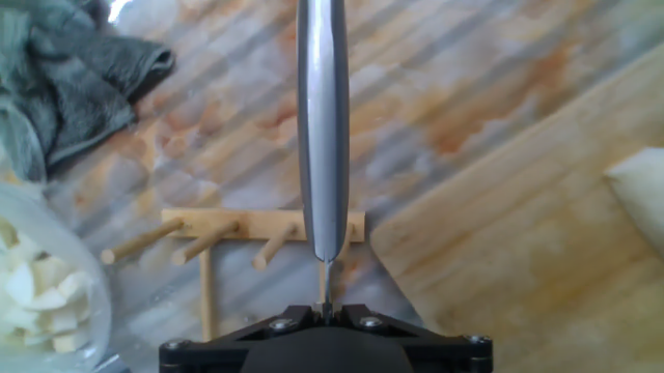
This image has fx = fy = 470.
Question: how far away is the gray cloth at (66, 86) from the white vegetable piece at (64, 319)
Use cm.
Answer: approx 17.7 cm

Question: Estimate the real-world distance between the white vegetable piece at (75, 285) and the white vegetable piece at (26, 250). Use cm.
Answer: Just about 5.2 cm.

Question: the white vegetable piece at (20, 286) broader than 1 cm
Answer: yes

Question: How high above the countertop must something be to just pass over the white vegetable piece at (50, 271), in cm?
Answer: It reaches 4.4 cm.

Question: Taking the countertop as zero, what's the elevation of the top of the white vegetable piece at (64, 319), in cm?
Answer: It reaches 3.8 cm.

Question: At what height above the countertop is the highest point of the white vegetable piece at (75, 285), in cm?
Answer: It reaches 4.3 cm.

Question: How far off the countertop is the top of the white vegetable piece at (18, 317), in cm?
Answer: It reaches 4.6 cm.

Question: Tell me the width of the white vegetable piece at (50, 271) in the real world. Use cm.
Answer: It's about 2.7 cm across.

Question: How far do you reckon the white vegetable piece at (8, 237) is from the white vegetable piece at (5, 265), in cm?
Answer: Approximately 2.2 cm.

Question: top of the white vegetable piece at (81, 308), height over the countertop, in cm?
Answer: It reaches 3.4 cm.

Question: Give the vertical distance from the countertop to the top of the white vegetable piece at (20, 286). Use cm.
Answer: Its top is 4.9 cm up.

